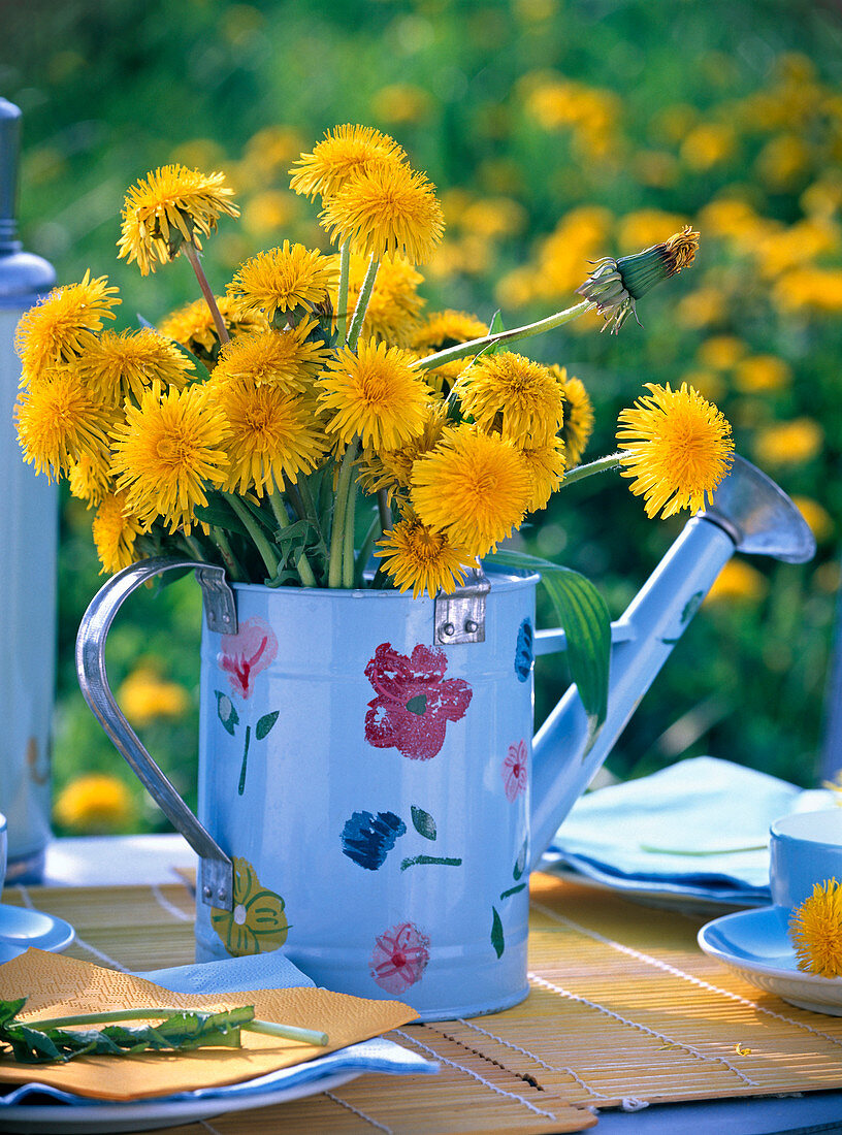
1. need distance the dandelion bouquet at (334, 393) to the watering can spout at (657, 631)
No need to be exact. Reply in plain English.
Around 8 inches, point to point.
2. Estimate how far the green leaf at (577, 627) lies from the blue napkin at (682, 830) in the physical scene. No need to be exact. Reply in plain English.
7 inches
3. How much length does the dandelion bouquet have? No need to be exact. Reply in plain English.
It comes to about 9 inches.
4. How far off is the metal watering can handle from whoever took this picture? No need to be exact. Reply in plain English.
It's roughly 28 inches from the lens.
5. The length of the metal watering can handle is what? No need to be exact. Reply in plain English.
Roughly 5 inches at its longest.
